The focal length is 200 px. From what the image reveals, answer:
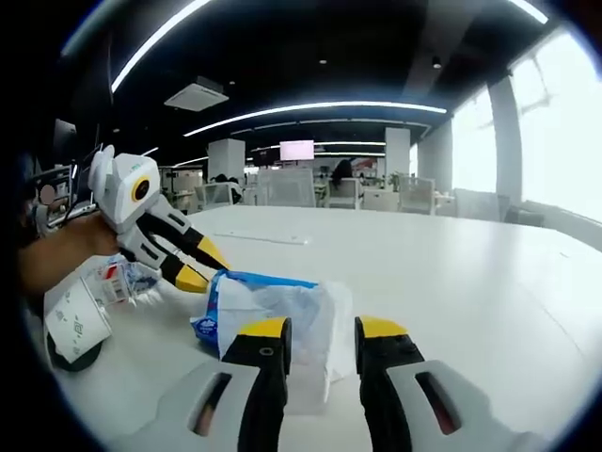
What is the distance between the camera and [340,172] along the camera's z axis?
109.47 inches

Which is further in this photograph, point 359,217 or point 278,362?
point 359,217

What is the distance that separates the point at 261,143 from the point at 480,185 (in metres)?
5.301

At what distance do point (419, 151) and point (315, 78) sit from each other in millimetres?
4109

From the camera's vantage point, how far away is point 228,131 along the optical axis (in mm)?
4707

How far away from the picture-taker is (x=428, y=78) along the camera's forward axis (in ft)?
7.856

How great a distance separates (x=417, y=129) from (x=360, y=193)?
369.1 cm

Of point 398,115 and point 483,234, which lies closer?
point 483,234

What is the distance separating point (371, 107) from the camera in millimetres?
4042

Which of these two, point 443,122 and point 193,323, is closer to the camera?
point 193,323

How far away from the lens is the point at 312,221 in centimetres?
72.8

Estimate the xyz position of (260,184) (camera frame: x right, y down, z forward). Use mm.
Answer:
(-493, -382, 1590)

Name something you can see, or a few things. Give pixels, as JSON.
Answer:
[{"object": "small printed carton", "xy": [118, 277]}, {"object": "paper cup", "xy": [75, 319]}]

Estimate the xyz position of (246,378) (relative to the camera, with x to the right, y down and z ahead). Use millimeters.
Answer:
(-25, 51, 52)

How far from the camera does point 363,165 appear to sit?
5.338 metres

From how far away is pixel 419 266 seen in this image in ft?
1.137

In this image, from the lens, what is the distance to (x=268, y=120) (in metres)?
4.565

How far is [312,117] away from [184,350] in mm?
5444
